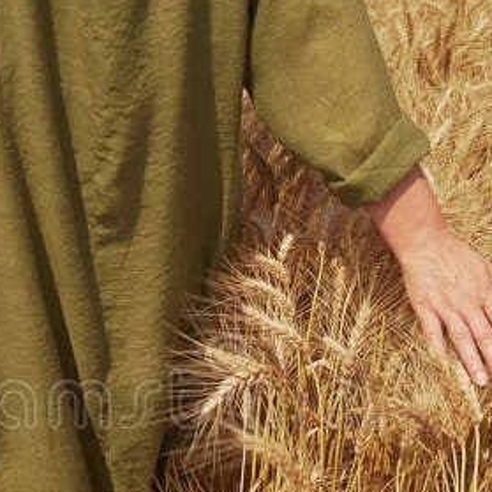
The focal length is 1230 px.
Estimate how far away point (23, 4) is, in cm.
120.0
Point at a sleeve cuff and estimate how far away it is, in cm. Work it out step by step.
Location: (383, 164)
Opposite edges: (342, 201), (422, 129)
Apparent span = √((422 − 342)² + (201 − 129)²) = 108 px
Actual span ≈ 11.0 cm
Distance = focal length × actual span / apparent span = 1230 × 11.0 / 108 = 125.3 cm
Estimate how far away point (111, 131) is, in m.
1.26
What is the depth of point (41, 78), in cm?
122.8
